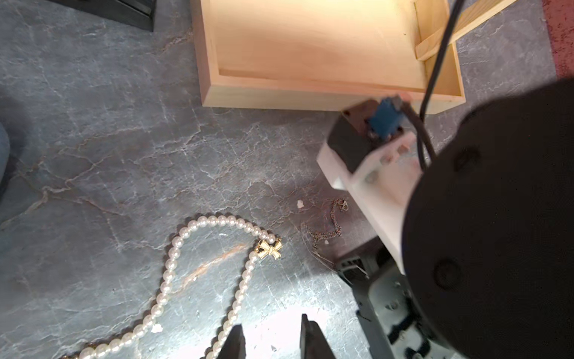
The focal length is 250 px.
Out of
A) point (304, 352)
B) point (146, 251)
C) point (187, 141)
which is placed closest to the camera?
point (304, 352)

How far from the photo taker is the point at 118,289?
0.160 m

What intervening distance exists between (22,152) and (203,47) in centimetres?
13.0

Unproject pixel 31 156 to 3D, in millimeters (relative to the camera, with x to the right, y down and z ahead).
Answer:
(-159, -13, 151)

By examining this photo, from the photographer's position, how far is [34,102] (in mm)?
156

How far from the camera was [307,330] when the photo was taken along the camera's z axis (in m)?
0.088

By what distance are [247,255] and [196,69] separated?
0.148 metres

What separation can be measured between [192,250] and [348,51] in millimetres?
249

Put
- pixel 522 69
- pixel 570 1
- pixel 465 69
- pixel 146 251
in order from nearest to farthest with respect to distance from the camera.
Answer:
pixel 146 251, pixel 465 69, pixel 522 69, pixel 570 1

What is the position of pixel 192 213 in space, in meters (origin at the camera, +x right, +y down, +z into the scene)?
(-0.073, 0.024, 0.189)

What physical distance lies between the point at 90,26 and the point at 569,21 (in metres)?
0.864

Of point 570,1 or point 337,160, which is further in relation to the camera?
point 570,1

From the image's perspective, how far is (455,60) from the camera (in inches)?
12.50

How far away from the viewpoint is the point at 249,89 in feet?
0.624

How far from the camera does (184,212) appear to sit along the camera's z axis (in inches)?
7.36

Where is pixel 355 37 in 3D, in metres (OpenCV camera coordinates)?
(0.075, -0.148, 0.295)

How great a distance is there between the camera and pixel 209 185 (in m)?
0.198

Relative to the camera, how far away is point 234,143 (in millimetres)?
213

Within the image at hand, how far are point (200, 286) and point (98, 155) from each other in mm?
111

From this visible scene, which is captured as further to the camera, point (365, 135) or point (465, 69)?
point (465, 69)

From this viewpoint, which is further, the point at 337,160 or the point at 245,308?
the point at 245,308

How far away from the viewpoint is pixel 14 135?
0.149m

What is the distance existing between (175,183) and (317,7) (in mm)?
224
